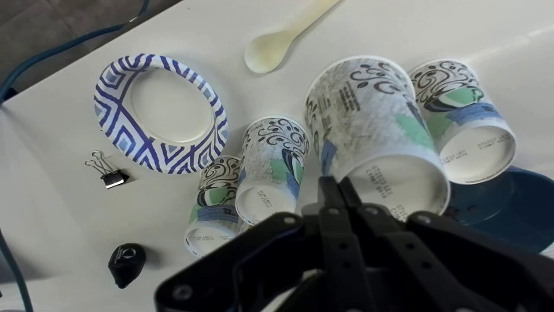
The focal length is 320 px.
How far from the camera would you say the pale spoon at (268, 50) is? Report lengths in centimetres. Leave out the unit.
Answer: 32.9
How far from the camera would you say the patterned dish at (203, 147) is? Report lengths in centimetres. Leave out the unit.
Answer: 39.6
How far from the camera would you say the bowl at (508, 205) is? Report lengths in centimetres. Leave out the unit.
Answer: 42.6
